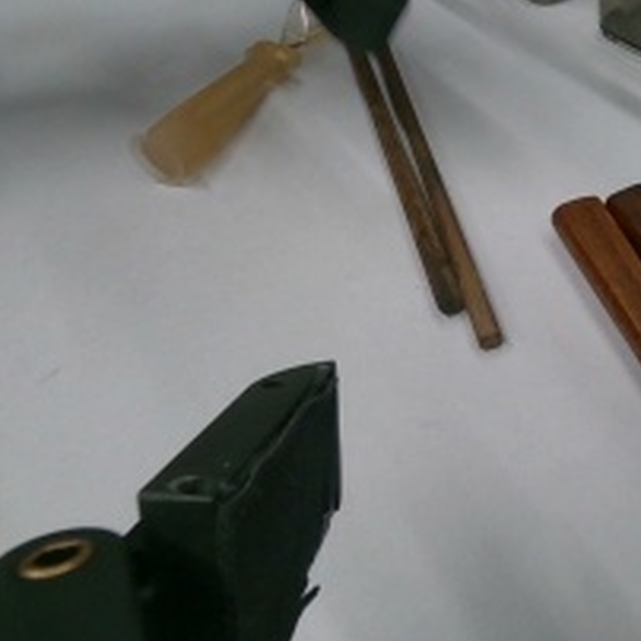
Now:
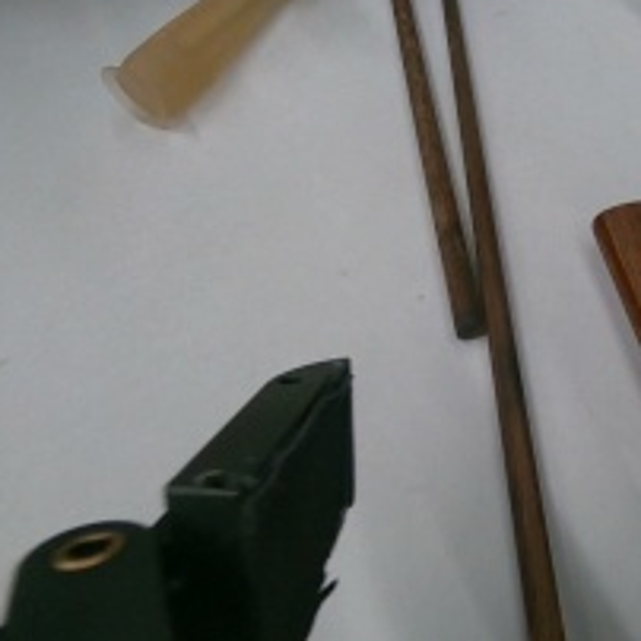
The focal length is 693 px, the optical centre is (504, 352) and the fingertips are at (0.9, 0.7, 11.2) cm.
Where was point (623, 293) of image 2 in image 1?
[581, 262]
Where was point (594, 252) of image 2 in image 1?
[555, 240]
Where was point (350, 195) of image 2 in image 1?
[342, 220]
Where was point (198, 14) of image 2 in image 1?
[207, 95]
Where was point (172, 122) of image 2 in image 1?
[188, 179]
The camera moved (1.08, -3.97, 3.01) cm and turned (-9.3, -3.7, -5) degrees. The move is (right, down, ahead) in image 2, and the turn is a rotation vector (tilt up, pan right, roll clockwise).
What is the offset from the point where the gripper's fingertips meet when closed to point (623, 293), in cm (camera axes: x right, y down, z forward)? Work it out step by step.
Same point in image 1: (581, 262)
Lens distortion: small
Corrected for the turn = (581, 262) rotated by (9.3, 3.7, 5) degrees = (643, 152)
Disparity in y = 152 - 293 = -141 px
Pixels from centre = 152 - 352 = -200 px
Depth = (focal length * move down - pixels from centre * move ahead) / disparity = (693 * (-3.97) - (-200) * 3.01) / (-141) = (-2751.21 - (-602)) / (-141) = -2149.21 / (-141) = 15.2 cm
Right of the camera = (x - centre x) * depth / focal length = (623 - 504) * 15.2 / 693 = 2.6 cm
Down from the camera = (y - centre y) * depth / focal length = (293 - 352) * 15.2 / 693 = -1.3 cm
Offset = (right, down, depth) - fingertips = (2.6, -1.3, 15.2) - (0.9, 0.7, 11.2) = (1.7, -2.0, 4.0) cm
Between the fingers? no
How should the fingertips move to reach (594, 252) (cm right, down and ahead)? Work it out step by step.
Same point in image 1: (555, 240)
Lens distortion: small
Corrected for the turn = (555, 240) rotated by (9.3, 3.7, 5) degrees = (618, 126)
Disparity in y = 126 - 252 = -126 px
Pixels from centre = 126 - 352 = -226 px
Depth = (focal length * move down - pixels from centre * move ahead) / disparity = (693 * (-3.97) - (-226) * 3.01) / (-126) = (-2751.21 - (-680.26)) / (-126) = -2070.95 / (-126) = 16.4 cm
Right of the camera = (x - centre x) * depth / focal length = (594 - 504) * 16.4 / 693 = 2.1 cm
Down from the camera = (y - centre y) * depth / focal length = (252 - 352) * 16.4 / 693 = -2.4 cm
Offset = (right, down, depth) - fingertips = (2.1, -2.4, 16.4) - (0.9, 0.7, 11.2) = (1.2, -3.1, 5.2) cm
Between the fingers? no
